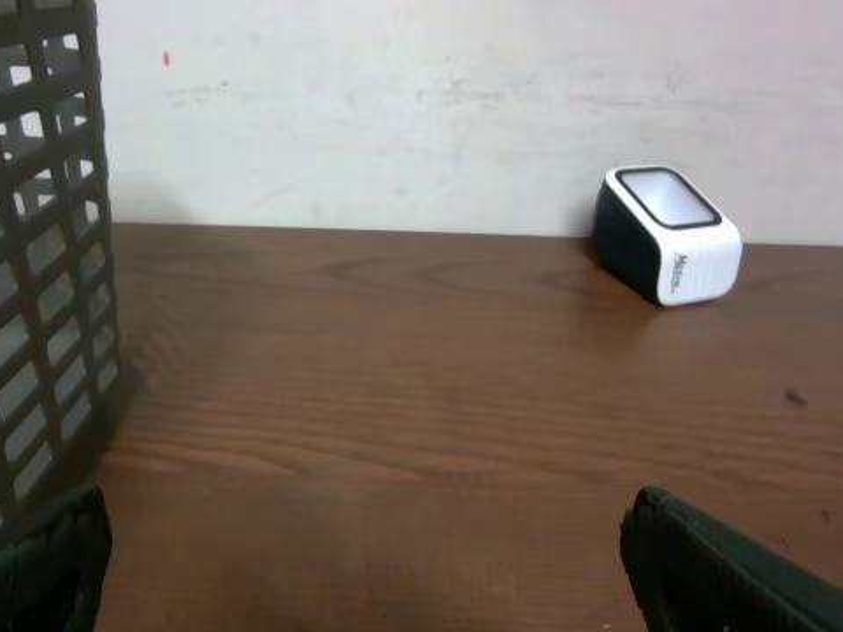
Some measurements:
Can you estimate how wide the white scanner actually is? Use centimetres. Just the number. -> 9.9
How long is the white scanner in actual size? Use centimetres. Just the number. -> 14.3
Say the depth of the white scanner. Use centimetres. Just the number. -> 46.4
